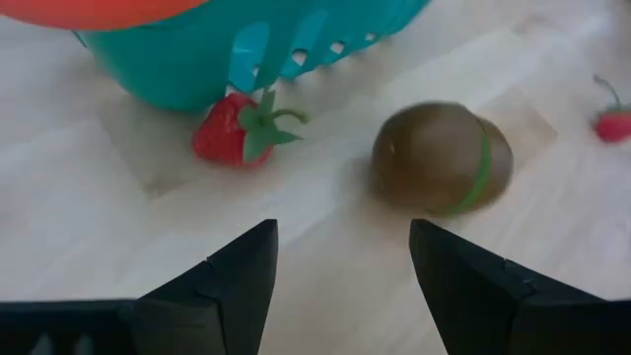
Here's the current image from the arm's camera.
**Question:** Which way would a fan aimed from the brown oval kiwi at the teal tupperware push the air, right or left as seen by the camera?
**Answer:** left

**Question:** If the gripper slid straight sideways into the teal tupperware, which side of the teal tupperware, as the camera sees it, would take the hit, right or left?
**Answer:** right

**Question:** Turning the picture a quarter turn counterclockwise, is the red strawberry at <238, 133> then below or above the brown oval kiwi?
**Answer:** below

**Question:** Suppose you tipped the photo onto its side so its top edge faced right. Which of the red strawberry at <238, 133> or the teal tupperware would sit nearer the right edge?
**Answer:** the teal tupperware

**Question:** If y counts upward from the bottom of the image, does min(y of the brown oval kiwi, y of the teal tupperware) equal the y of the brown oval kiwi?
**Answer:** yes

